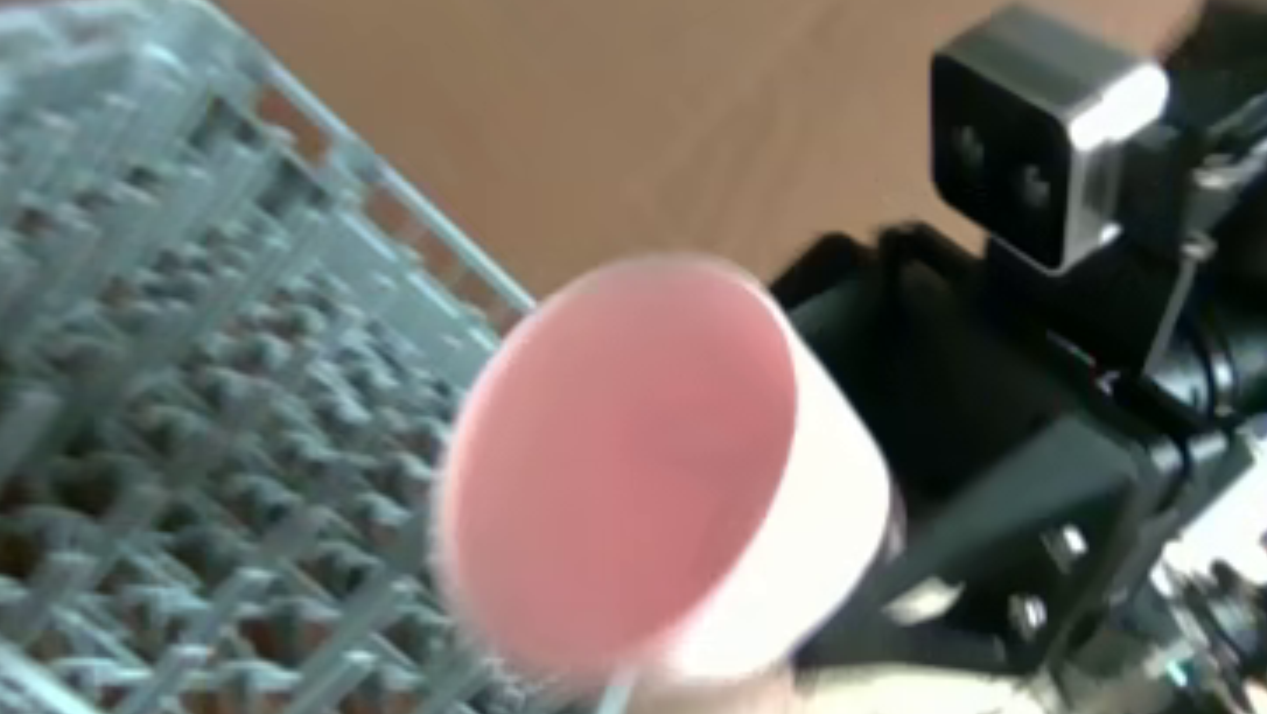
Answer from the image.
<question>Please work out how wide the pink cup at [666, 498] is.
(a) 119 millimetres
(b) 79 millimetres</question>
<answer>(b) 79 millimetres</answer>
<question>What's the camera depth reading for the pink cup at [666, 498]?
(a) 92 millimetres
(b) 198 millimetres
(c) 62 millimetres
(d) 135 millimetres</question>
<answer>(b) 198 millimetres</answer>
